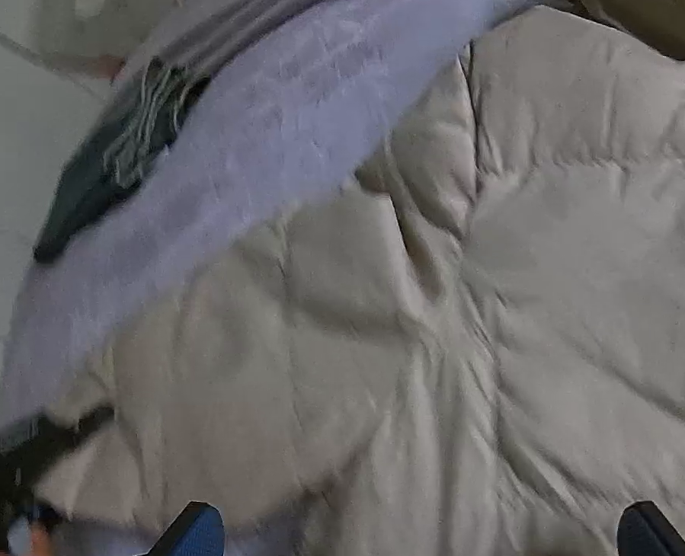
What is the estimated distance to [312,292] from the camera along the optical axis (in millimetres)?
194

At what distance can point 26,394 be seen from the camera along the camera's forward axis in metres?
0.503

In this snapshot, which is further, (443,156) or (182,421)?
(182,421)

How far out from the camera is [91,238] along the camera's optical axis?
537 millimetres

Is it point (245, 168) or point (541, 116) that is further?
point (245, 168)

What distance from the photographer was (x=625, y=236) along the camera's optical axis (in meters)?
0.126

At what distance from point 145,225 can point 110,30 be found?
1.621m

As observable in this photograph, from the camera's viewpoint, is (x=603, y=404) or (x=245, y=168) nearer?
(x=603, y=404)

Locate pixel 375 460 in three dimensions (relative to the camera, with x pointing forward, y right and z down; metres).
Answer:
(0.143, 0.010, 0.059)

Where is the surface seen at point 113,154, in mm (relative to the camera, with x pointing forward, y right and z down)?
(505, -279, -159)

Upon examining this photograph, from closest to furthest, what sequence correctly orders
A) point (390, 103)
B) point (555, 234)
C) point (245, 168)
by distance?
point (555, 234) < point (390, 103) < point (245, 168)

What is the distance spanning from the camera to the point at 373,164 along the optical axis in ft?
0.669

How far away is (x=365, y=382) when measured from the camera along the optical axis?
15.8 centimetres

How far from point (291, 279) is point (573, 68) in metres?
0.150

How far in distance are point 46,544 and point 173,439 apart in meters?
0.121

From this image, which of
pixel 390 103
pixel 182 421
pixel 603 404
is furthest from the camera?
pixel 390 103

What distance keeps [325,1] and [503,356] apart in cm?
45.8

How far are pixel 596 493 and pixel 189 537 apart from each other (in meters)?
0.104

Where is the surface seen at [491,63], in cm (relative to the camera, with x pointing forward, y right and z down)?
(18.1, 6.0, -9.7)

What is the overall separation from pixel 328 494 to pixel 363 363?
48 millimetres

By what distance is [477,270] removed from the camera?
0.495ft

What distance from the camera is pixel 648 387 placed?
0.104 metres

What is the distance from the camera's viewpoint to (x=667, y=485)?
0.088m
